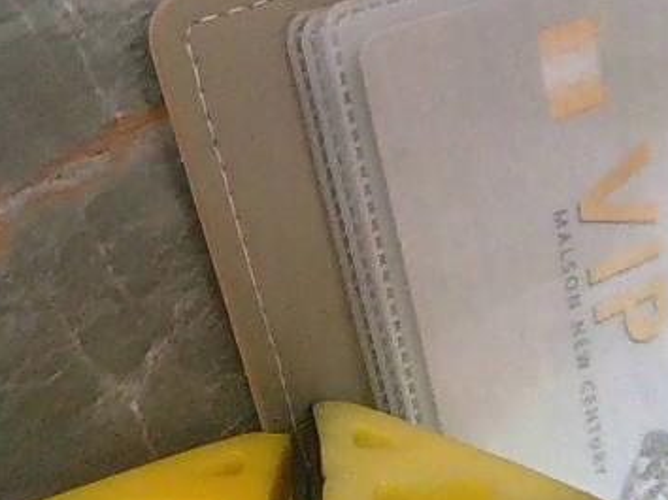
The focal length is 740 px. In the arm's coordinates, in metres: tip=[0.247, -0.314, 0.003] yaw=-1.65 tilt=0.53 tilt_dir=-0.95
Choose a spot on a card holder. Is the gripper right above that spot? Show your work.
Card holder: pixel (306, 87)
Going straight down, the gripper lands at: (296, 438)
Gap right in the image ≈ 0.000 m
Gap up in the image ≈ 0.044 m
Image right, in the arm's axes = (cos(yaw), sin(yaw)) = (cos(-1.65), sin(-1.65)) = (-0.079, -0.997)
Image up, in the arm's axes = (-sin(yaw), cos(yaw)) = (0.997, -0.079)
Move = gap right · image right + gap up · image up = 0.000 · (-0.079, -0.997) + 0.044 · (0.997, -0.079) = (0.044, -0.003) m
Target = tip + move = (0.247, -0.314) + (0.044, -0.003) = (0.291, -0.317) m
Distance to move = √(0.044² + (-0.003)²) = 0.044 m
Lined up (within 0.02 m)? 0.044 ≥ 0.02, so no
